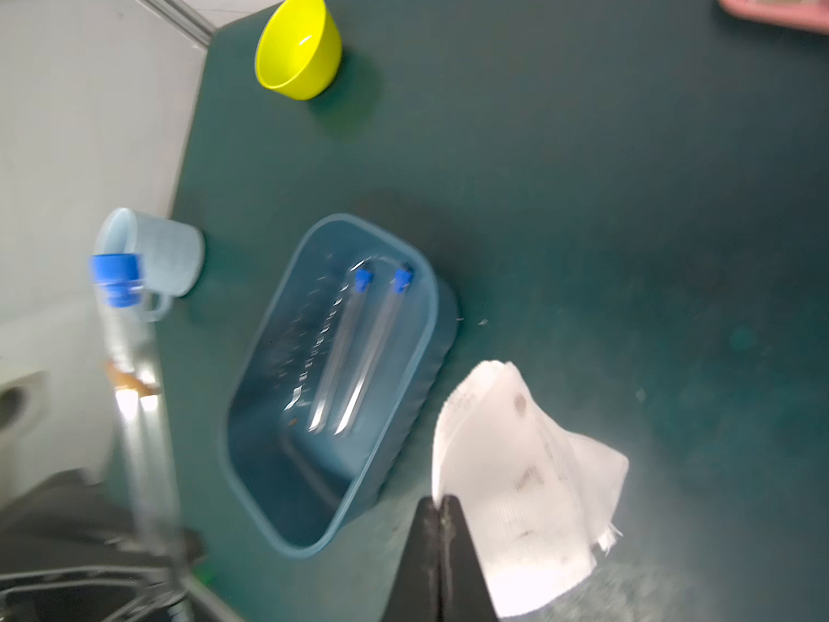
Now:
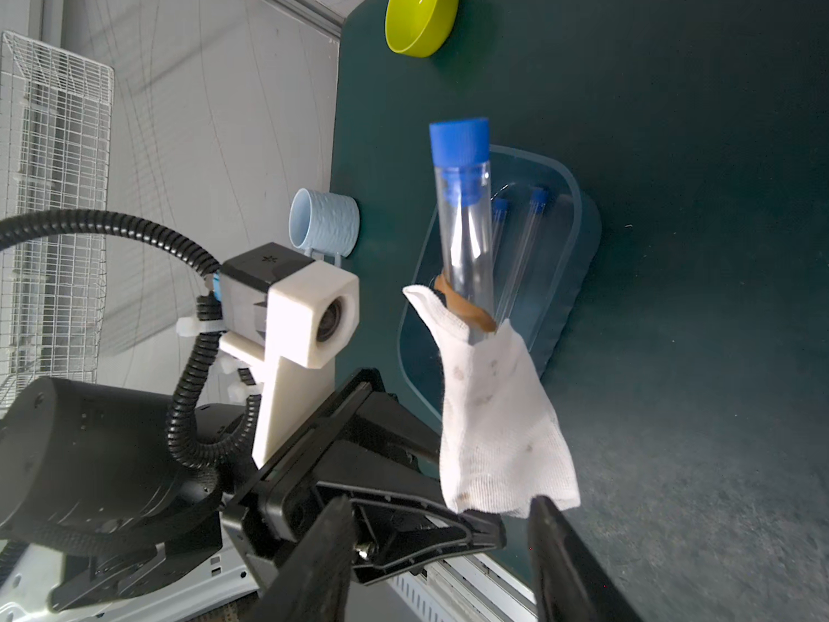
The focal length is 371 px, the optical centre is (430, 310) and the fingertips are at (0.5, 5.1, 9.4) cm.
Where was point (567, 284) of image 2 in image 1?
[419, 376]
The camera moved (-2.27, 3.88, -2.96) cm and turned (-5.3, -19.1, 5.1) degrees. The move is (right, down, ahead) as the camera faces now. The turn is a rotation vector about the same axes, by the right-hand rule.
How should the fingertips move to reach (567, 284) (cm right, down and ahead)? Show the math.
Same point in image 1: (419, 376)
Lens distortion: small, but non-square pixels can throw off triangulation
Estimated depth ≈ 30.0 cm
Right of the camera ≈ 11.1 cm
Down from the camera ≈ -1.9 cm
Offset = (right, down, depth) − fingertips = (11.1, -1.9, 30.0) − (0.5, 5.1, 9.4) = (10.6, -7.0, 20.6) cm
Between the fingers? no
